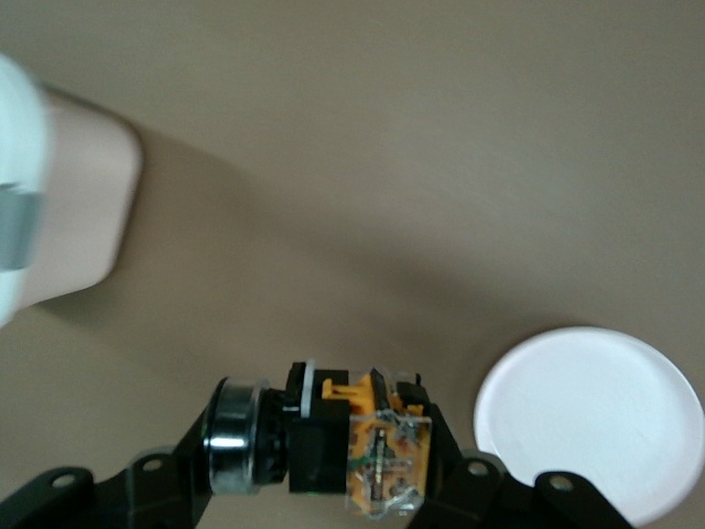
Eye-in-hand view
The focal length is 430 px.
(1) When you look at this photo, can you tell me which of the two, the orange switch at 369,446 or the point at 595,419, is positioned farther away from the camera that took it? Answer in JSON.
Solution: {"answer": "point at 595,419"}
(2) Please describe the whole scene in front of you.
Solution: I'm looking at a plain, greyish-beige surface with a white round plate on the right and a pale container with a light-coloured lid at the left edge. At the bottom, the black fingers of my gripper are on either side of a part with a black and silver end and a clear section showing orange pieces. Soft shadows fall across the surface.
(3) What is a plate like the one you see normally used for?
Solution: A plate is normally used for holding or serving food.
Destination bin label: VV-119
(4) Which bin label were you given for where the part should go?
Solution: The destination bin label is VV-119.
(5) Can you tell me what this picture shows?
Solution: My black gripper is around a part with a clear casing and orange pieces inside, above a plain surface with a white round plate and a pale container.
